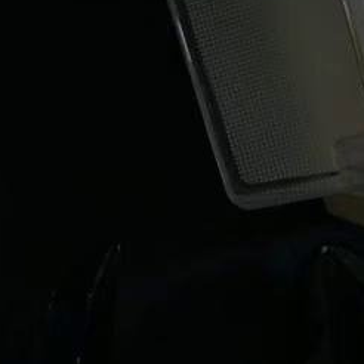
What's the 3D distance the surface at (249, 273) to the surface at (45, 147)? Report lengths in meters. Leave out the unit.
0.236
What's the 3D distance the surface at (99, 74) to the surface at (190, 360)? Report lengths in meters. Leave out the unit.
0.296
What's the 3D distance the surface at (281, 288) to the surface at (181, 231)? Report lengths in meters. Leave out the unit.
0.112
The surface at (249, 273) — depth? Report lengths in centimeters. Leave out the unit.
59.2
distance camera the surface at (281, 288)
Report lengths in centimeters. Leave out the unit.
58.9
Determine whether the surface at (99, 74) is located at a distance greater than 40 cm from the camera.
yes
